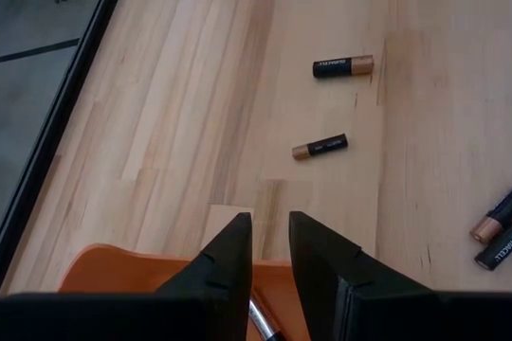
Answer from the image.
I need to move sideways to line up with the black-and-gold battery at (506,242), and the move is 14.2 cm right.
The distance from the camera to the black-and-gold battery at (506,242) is 17.2 cm.
